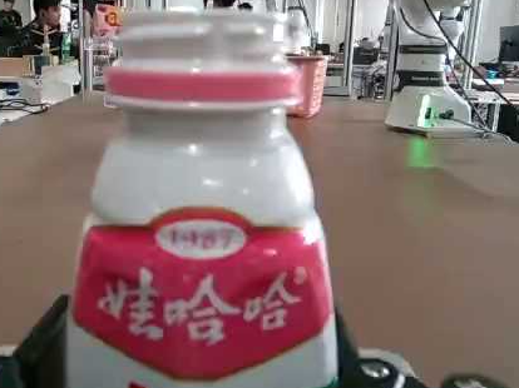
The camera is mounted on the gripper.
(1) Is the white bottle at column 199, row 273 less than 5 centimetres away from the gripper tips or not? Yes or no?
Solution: no
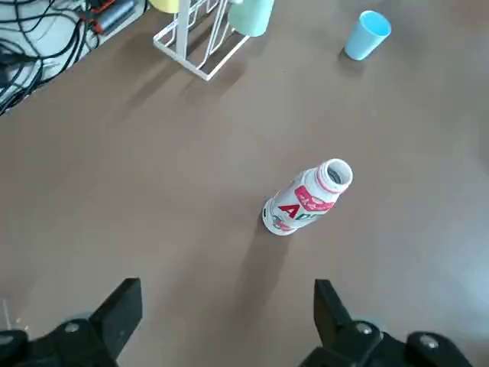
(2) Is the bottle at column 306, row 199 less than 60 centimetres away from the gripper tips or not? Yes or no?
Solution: yes
